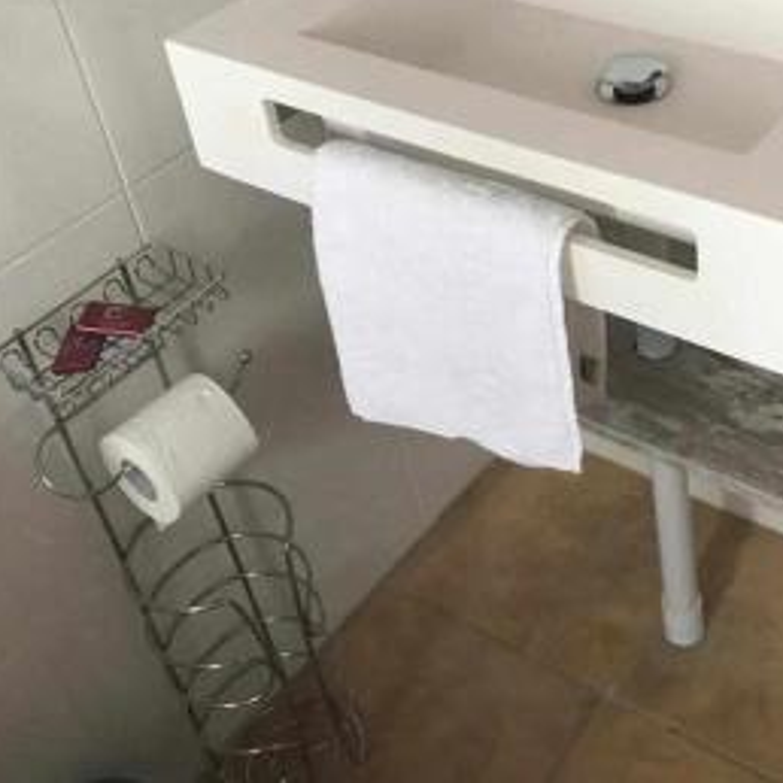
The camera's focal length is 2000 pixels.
[request] I want to know how far the white drain pipe is from the camera. Measure in m. Just the number.
[reply] 1.92
[request] I'd like the distance from the camera to the toilet paper roll. Measure in m. Just the number.
[reply] 1.59
[request] which one is more distant pixel (414,508) or the white towel
[reply] pixel (414,508)
[request] Find which of pixel (377,34) and pixel (578,189) lies farther from the camera.
[reply] pixel (377,34)
